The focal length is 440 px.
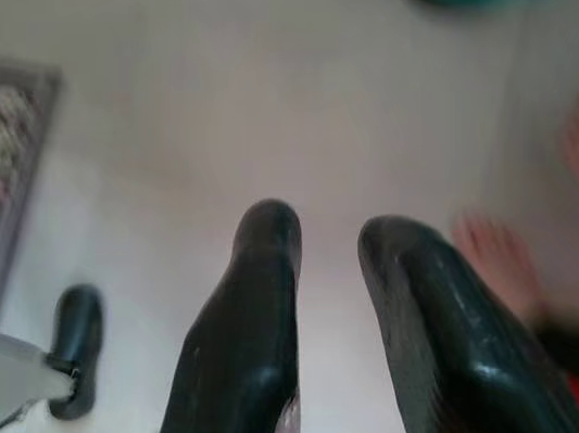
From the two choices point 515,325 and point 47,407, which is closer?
point 515,325

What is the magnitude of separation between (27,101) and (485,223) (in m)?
0.754

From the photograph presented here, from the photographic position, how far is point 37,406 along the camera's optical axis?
0.645 meters

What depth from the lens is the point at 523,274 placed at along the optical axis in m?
0.664

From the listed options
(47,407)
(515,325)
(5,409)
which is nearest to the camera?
(515,325)

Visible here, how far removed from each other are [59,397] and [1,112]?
0.467 metres

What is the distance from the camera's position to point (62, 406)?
2.052ft

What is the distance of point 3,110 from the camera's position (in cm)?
69.1

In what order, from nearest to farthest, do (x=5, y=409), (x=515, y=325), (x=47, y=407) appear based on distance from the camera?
(x=515, y=325) → (x=5, y=409) → (x=47, y=407)

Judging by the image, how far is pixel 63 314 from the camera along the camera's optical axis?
633mm

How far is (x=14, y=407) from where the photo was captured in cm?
43.5

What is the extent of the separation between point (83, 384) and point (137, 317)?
120 millimetres

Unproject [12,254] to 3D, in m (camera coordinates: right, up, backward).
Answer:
(-0.434, -0.059, -0.666)

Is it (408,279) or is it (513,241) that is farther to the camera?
(513,241)

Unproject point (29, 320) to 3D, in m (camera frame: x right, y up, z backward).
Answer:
(-0.400, -0.160, -0.658)

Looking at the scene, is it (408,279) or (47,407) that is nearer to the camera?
(408,279)

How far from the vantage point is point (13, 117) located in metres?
0.689

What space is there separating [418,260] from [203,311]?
0.035 meters

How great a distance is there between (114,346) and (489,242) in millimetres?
589

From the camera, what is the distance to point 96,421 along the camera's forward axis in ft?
2.115

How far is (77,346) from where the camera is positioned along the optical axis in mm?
614

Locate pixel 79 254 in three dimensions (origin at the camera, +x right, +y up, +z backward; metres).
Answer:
(-0.325, -0.058, -0.666)
